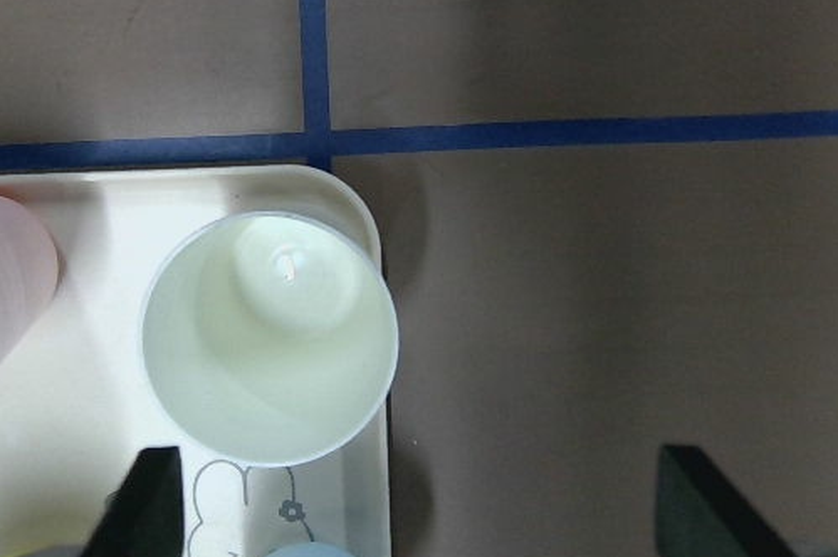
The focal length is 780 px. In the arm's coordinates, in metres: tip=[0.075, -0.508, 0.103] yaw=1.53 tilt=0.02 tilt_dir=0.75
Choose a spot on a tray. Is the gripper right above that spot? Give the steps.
Tray: pixel (20, 472)
Where the gripper would land: (395, 278)
Gap right in the image ≈ -0.156 m
Gap up in the image ≈ -0.078 m
Image right, in the arm's axes = (cos(yaw), sin(yaw)) = (cos(1.53), sin(1.53)) = (0.041, 0.999)
Image up, in the arm's axes = (-sin(yaw), cos(yaw)) = (-0.999, 0.041)
Move = gap right × image right + gap up × image up = -0.156 × (0.041, 0.999) + (-0.078) × (-0.999, 0.041) = (0.072, -0.159) m
Target = tip + move = (0.075, -0.508) + (0.072, -0.159) = (0.147, -0.667) m
Length of the move = √(0.072² + (-0.159)²) = 0.175 m
Lined up (within 0.02 m)? 0.175 ≥ 0.02, so no
